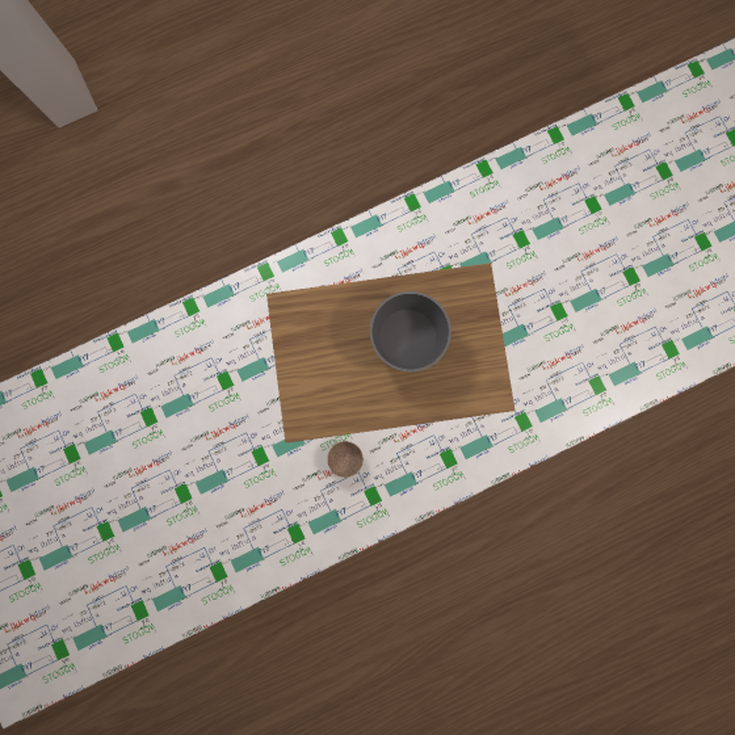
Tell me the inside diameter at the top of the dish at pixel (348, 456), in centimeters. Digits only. 6.4
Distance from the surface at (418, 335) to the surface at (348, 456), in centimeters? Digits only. 26.6
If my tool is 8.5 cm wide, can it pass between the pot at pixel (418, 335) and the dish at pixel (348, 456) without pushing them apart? yes
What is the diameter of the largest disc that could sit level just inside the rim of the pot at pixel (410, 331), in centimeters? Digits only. 13.8
